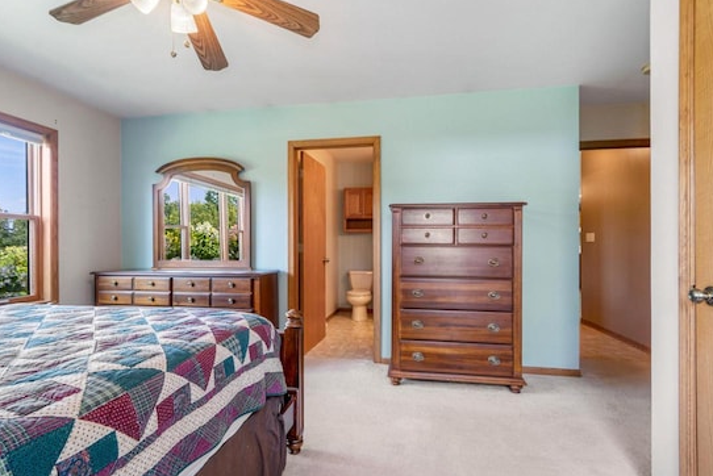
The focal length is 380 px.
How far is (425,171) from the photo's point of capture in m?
3.37

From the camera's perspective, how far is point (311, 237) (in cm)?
397

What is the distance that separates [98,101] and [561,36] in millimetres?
3695

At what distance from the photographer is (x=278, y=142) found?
359 centimetres

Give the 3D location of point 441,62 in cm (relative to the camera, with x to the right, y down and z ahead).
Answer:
(60, -124, 274)

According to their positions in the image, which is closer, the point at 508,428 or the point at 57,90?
the point at 508,428

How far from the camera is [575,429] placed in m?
2.16

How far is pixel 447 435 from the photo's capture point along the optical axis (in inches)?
81.8

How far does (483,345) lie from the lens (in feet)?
8.82

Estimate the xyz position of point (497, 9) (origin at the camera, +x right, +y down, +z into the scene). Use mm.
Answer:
(777, -1252, 2148)

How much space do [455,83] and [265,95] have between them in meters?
1.60

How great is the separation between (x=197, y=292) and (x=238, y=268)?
0.51 meters

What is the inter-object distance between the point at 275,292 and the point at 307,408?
4.28ft

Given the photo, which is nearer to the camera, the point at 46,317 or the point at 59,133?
the point at 46,317

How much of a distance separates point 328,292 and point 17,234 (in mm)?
3434

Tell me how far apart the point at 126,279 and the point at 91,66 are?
1.67 m

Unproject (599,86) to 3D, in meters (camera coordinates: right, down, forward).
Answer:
(1.98, -1.23, 3.17)

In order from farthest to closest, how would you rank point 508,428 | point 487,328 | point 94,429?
1. point 487,328
2. point 508,428
3. point 94,429

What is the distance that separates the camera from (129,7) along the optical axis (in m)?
2.09

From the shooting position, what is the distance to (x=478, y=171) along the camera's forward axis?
3287 millimetres

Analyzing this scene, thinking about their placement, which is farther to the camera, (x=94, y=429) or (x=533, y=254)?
(x=533, y=254)

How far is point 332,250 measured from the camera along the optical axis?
18.4ft

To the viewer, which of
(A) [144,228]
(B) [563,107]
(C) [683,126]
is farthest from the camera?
(A) [144,228]
